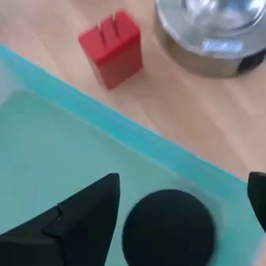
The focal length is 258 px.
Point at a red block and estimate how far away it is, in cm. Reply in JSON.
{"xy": [112, 47], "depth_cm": 20.4}
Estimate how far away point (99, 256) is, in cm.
8.3
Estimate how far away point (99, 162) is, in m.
0.235
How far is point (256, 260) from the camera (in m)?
0.217
